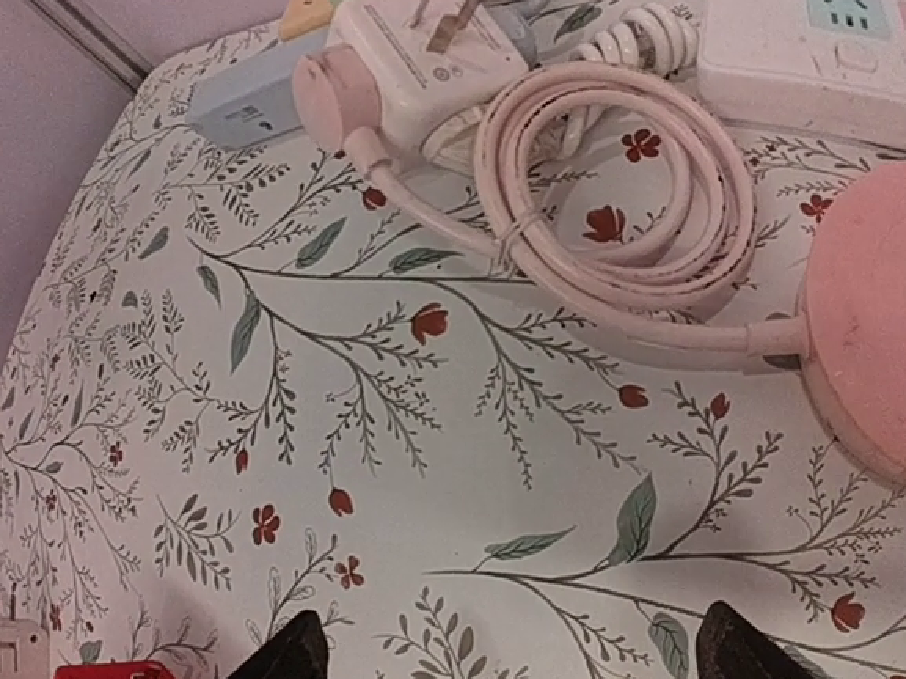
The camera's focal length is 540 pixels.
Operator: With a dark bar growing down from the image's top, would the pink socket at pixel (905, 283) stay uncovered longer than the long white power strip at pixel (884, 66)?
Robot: Yes
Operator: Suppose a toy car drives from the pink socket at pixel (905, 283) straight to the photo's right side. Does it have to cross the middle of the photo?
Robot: No
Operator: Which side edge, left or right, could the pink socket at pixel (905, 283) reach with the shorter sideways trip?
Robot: Right
